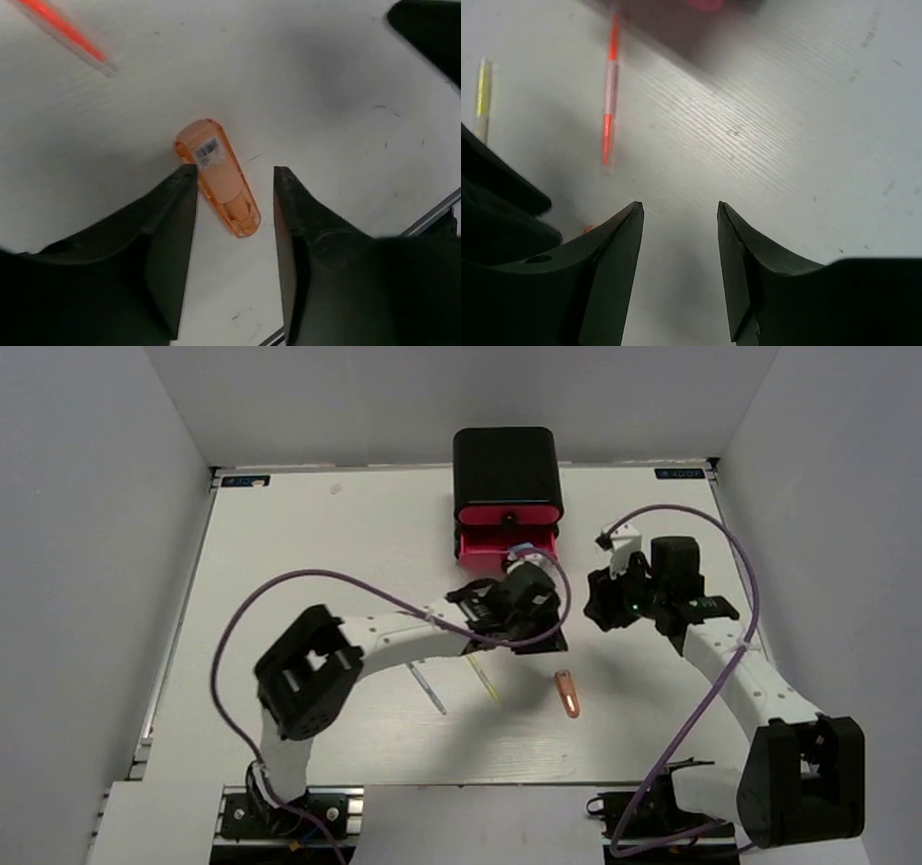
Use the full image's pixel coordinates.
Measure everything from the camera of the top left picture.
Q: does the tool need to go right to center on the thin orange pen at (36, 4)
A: no
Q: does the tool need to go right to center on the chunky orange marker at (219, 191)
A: no
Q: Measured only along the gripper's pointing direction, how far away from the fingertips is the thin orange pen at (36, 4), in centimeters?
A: 5.7 cm or so.
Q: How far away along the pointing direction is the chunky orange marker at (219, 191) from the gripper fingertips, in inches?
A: 1.4 in.
